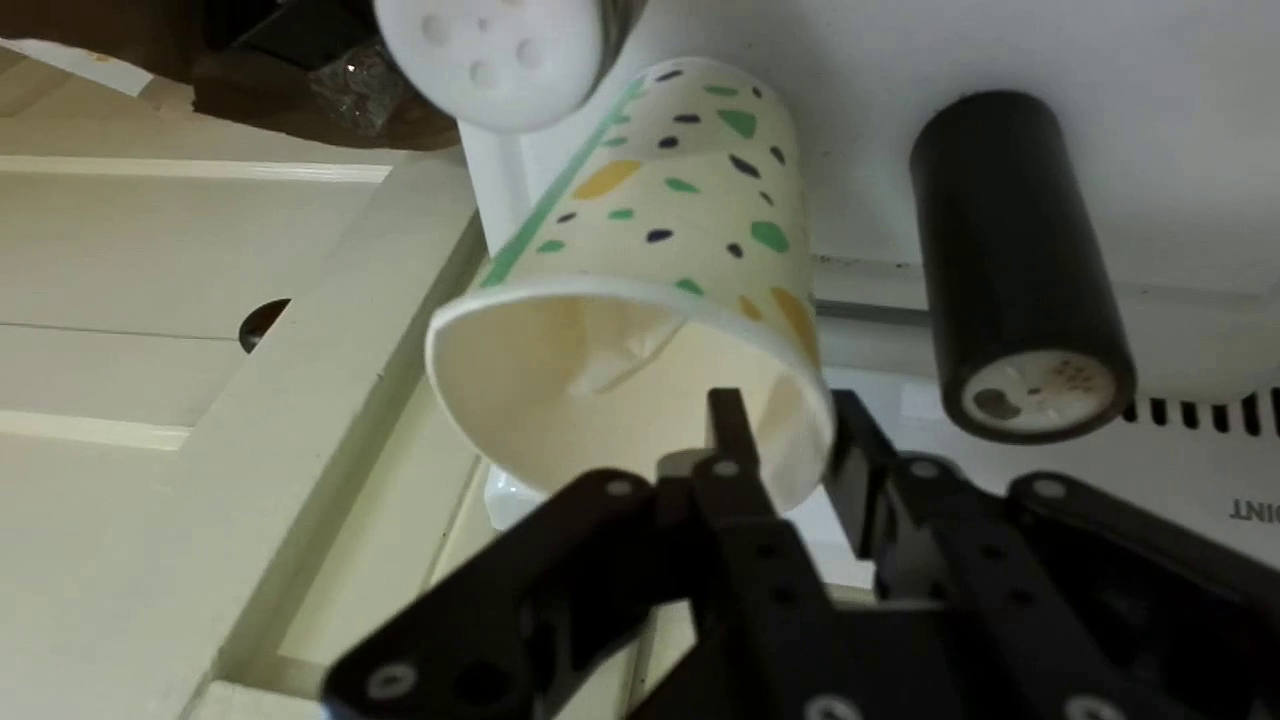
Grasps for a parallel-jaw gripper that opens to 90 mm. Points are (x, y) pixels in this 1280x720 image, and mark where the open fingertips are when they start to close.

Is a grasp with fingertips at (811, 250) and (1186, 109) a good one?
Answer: No

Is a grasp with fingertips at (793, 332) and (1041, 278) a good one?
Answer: No

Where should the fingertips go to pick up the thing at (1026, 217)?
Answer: [[887, 321], [1166, 267]]

